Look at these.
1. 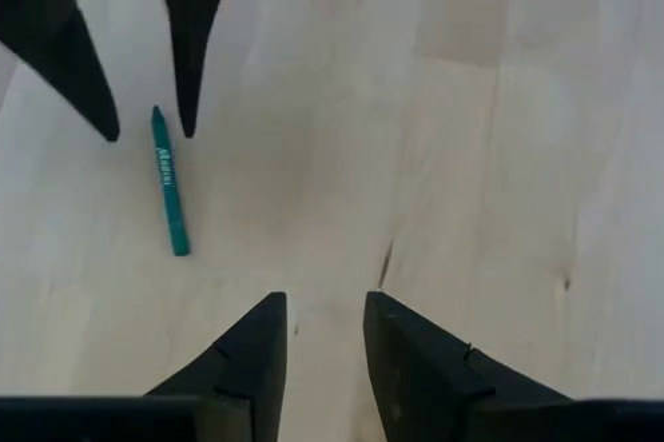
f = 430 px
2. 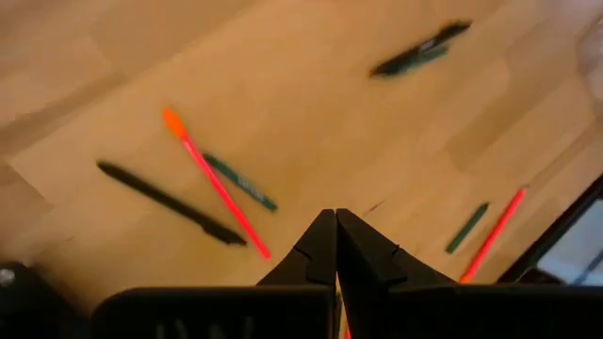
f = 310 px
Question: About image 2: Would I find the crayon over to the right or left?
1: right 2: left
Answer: 1

